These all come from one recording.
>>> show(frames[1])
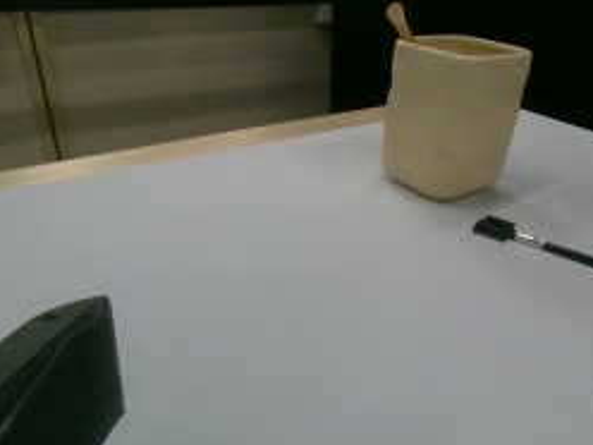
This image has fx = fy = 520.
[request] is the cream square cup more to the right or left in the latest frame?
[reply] Right.
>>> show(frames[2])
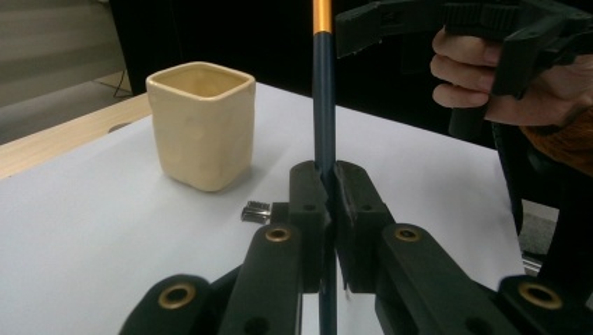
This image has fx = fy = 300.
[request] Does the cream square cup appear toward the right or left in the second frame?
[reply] Left.
